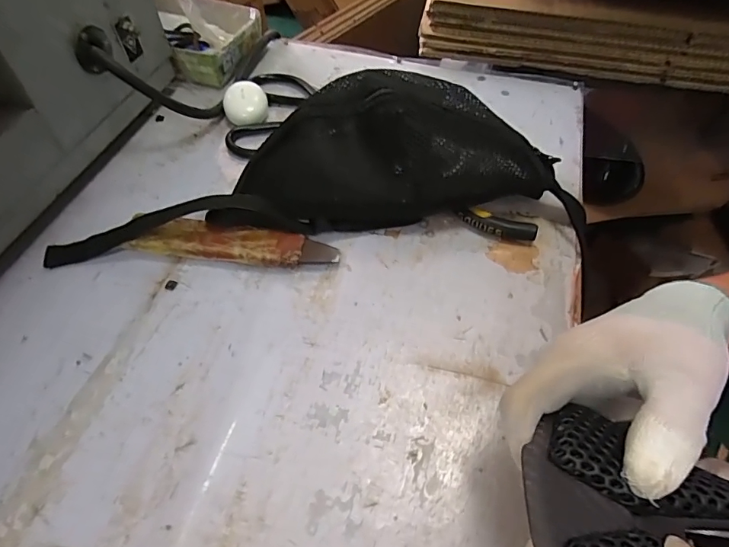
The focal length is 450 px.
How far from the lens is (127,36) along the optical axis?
0.443 metres

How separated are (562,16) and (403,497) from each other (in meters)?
0.522

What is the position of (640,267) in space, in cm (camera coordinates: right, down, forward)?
(63.9, -1.5, 103.0)

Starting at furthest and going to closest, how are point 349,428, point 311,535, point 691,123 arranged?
point 691,123 > point 349,428 > point 311,535

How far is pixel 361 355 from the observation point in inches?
13.29

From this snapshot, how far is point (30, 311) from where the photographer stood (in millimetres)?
360

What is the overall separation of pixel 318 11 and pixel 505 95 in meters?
1.950

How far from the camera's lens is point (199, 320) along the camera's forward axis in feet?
1.166

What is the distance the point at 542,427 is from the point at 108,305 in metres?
0.333

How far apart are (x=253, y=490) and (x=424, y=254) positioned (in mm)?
224

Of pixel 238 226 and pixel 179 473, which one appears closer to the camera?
pixel 179 473

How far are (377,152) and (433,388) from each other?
208mm

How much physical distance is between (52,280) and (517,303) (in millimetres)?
384

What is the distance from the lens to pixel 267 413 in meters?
0.313

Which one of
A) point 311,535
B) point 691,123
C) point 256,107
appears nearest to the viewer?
point 311,535

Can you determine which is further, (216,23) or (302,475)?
(216,23)

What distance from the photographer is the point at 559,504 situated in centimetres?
19.2

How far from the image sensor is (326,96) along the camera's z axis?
38.6cm

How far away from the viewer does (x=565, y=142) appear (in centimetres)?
47.9

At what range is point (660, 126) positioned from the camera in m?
0.900

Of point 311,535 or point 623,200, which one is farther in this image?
point 623,200

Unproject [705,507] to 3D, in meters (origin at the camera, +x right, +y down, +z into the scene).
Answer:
(0.154, 0.106, 0.200)

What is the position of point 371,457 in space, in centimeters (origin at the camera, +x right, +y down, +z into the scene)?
(0.5, 12.1, 29.5)
